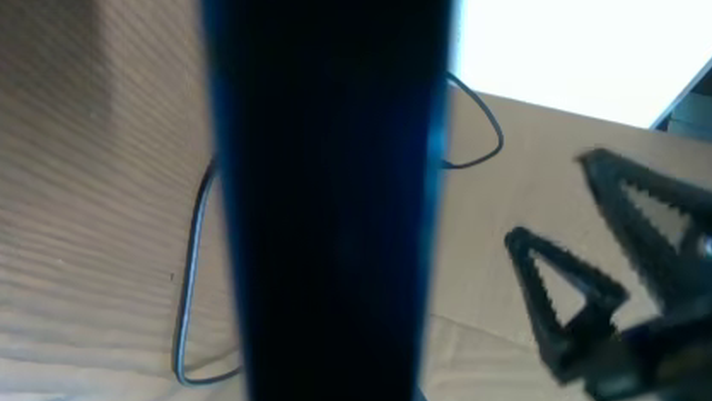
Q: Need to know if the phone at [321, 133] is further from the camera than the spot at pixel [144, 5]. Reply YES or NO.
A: NO
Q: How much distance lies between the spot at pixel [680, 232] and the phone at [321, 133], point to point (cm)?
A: approx. 24.1cm
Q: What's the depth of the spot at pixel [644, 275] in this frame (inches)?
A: approx. 8.9in
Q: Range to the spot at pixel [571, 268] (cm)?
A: approx. 32.1cm
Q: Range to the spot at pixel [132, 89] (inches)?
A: approx. 8.8in
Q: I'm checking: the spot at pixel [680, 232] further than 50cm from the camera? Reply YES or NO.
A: NO
